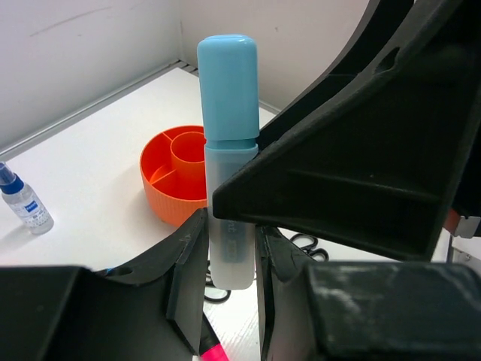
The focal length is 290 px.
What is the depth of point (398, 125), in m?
0.091
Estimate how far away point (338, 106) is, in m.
0.093
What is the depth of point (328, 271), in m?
0.034
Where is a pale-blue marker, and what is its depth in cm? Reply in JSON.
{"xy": [226, 56], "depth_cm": 10.7}
